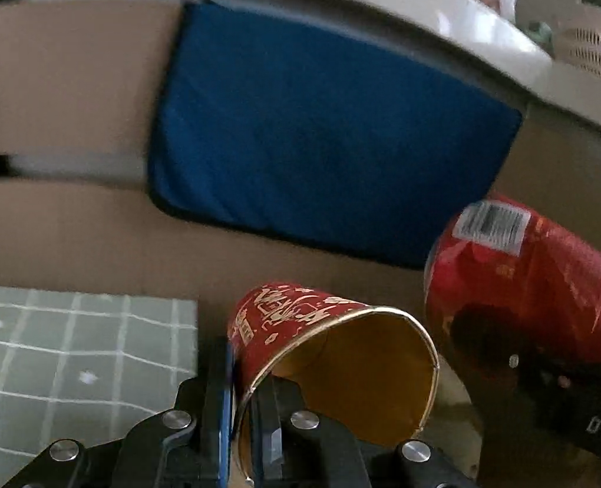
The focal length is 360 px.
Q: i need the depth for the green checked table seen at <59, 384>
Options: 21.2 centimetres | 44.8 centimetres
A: 21.2 centimetres
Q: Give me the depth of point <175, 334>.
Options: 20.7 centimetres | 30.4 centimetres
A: 30.4 centimetres
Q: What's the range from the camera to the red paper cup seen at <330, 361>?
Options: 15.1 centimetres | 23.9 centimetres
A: 15.1 centimetres
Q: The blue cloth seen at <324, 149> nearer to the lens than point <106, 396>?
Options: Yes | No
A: No
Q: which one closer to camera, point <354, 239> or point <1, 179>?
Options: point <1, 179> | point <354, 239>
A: point <1, 179>
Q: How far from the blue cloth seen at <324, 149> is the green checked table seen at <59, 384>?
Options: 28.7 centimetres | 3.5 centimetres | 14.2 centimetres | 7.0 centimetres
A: 28.7 centimetres
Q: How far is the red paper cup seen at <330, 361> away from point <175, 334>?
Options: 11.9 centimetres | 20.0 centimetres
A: 20.0 centimetres
